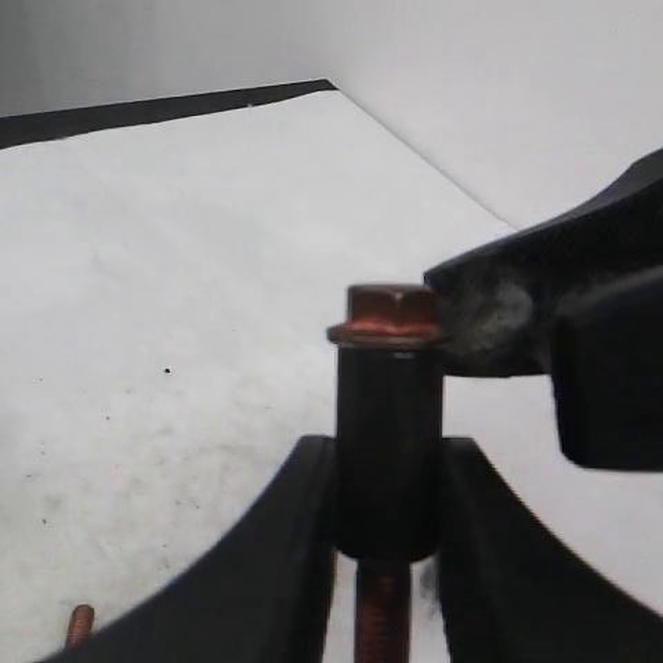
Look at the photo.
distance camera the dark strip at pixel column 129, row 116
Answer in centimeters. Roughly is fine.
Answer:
It's roughly 61 cm from the lens.
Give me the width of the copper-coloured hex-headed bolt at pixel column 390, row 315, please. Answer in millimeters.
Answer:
15 mm or so.
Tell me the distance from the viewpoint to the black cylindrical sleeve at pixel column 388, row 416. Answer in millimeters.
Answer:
The camera is 104 mm from the black cylindrical sleeve at pixel column 388, row 416.
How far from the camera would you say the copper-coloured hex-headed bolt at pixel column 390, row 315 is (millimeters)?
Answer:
109 mm from the camera.
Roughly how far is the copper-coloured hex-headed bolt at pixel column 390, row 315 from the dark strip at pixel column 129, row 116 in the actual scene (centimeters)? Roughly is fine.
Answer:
Roughly 57 cm.
